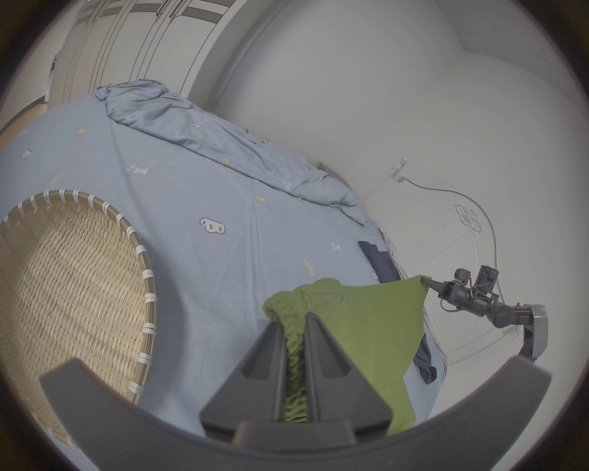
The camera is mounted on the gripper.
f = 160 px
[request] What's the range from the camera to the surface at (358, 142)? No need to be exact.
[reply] I'd estimate 57 in.
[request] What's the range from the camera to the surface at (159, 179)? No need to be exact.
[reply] I'd estimate 11 in.
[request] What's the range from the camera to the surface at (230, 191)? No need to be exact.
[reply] I'd estimate 15 in.
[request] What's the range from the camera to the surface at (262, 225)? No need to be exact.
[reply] I'd estimate 15 in.
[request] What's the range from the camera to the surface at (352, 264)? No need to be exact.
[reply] I'd estimate 22 in.
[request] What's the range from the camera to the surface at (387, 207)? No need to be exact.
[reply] I'd estimate 45 in.
